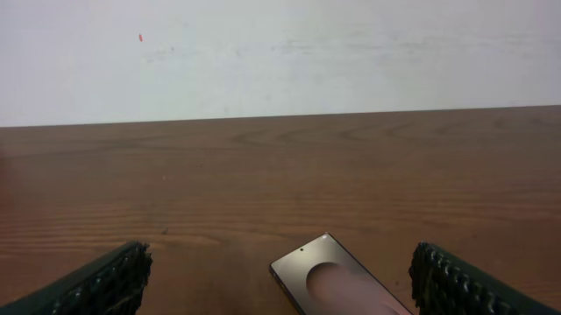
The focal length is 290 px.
**Left of the end effector or right of it, where's the phone near (328, 284)?**
right

**Please tell me the depth of the phone near (328, 284) as seen from the camera. (in centimetres)**
25.8 cm

